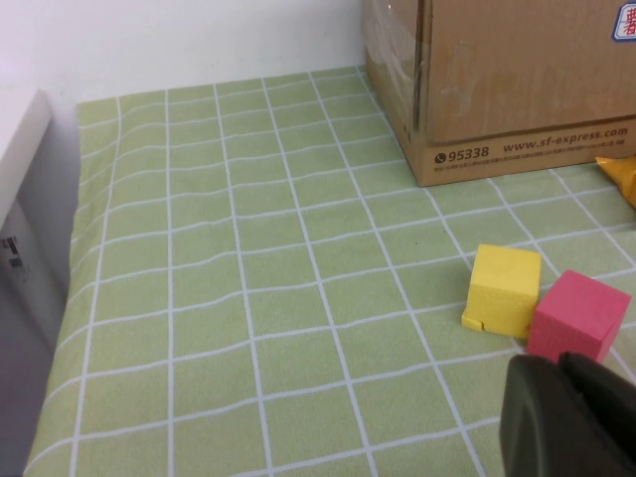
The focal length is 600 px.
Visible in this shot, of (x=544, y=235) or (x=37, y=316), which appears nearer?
(x=544, y=235)

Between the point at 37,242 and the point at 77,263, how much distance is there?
0.256m

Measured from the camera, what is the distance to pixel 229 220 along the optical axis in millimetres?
463

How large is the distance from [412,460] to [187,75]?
47.0 centimetres

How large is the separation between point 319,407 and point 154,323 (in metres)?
0.126

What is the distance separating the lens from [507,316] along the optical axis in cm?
34.6

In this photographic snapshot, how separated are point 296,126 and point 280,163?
0.203 feet

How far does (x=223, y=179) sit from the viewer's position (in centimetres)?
50.6

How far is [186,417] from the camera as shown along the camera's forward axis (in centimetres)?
33.2

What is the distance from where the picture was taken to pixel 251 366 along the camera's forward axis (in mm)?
355

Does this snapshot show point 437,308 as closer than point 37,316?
Yes

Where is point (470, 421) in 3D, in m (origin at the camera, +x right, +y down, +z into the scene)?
(0.082, 0.092, 0.317)

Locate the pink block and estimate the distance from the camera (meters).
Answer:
[578,314], 0.318 meters

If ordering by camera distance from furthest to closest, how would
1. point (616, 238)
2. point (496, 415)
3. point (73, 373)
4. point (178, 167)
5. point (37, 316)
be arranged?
point (37, 316) > point (178, 167) > point (616, 238) > point (73, 373) > point (496, 415)

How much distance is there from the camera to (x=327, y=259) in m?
0.419

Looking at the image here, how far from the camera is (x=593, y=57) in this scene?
40.7 cm

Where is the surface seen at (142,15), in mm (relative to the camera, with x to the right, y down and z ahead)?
(-166, -224, 584)

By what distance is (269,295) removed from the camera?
0.397 meters
